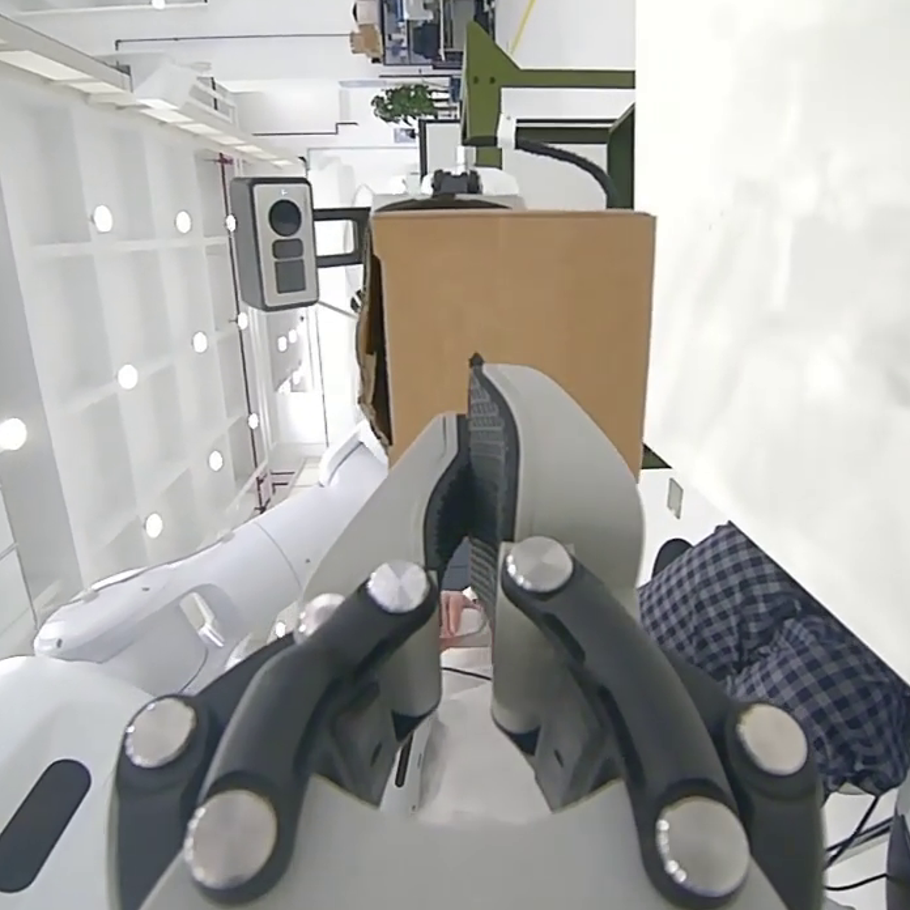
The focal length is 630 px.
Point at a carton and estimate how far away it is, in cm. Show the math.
Pixel: (513, 320)
Edges: (386, 334), (649, 343)
Size in pixels = sqrt((649 - 386)^2 + (343 - 334)^2) = 263 px
Physical size ≈ 7.6 cm
Distance from the camera = focal length * physical size / size in pixels = 630 * 7.6 / 263 = 18.2 cm
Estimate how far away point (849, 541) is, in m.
0.373
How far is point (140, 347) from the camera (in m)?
5.784
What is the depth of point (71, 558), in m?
4.550
